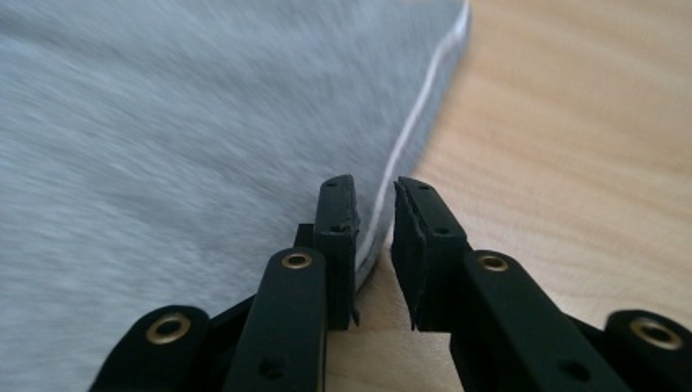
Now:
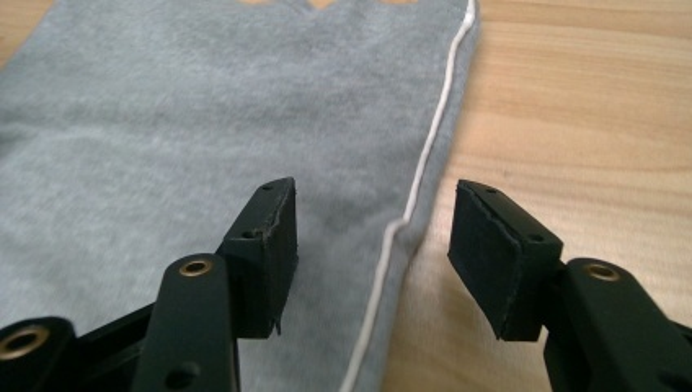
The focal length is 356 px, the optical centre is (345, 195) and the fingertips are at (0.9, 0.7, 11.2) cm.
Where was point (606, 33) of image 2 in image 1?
[600, 38]
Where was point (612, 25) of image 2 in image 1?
[607, 32]
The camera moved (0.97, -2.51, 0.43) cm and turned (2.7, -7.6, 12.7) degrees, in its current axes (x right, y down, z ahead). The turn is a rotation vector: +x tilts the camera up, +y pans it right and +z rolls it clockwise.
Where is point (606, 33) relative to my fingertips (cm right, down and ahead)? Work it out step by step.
Match in image 1: (600, 38)
Lens distortion: small
Corrected for the turn = (600, 38) rotated by (-2.7, 7.6, -12.7) degrees = (627, -19)
Disparity in y = -19 - 33 = -52 px
Pixels from centre = -19 - 195 = -214 px
Depth = (focal length · move down - pixels from centre · move ahead) / disparity = (356 · (-2.51) - (-214) · 0.43) / (-52) = (-893.56 - (-92.02)) / (-52) = -801.54 / (-52) = 15.4 cm
Right of the camera = (x - centre x) · depth / focal length = (606 - 345) · 15.4 / 356 = 11.3 cm
Down from the camera = (y - centre y) · depth / focal length = (33 - 195) · 15.4 / 356 = -7.0 cm
Offset = (right, down, depth) - fingertips = (11.3, -7.0, 15.4) - (0.9, 0.7, 11.2) = (10.4, -7.7, 4.2) cm
Is that point where the fingertips would close? no
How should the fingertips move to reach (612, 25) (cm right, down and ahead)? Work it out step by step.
Match in image 1: (607, 32)
Lens distortion: small
Corrected for the turn = (607, 32) rotated by (-2.7, 7.6, -12.7) degrees = (633, -27)
Disparity in y = -27 - 25 = -52 px
Pixels from centre = -27 - 195 = -222 px
Depth = (focal length · move down - pixels from centre · move ahead) / disparity = (356 · (-2.51) - (-222) · 0.43) / (-52) = (-893.56 - (-95.46)) / (-52) = -798.1 / (-52) = 15.3 cm
Right of the camera ≈ 11.6 cm
Down from the camera ≈ -7.4 cm
Offset = (right, down, depth) - fingertips = (11.6, -7.4, 15.3) - (0.9, 0.7, 11.2) = (10.7, -8.1, 4.1) cm
Is that point where the fingertips would close? no
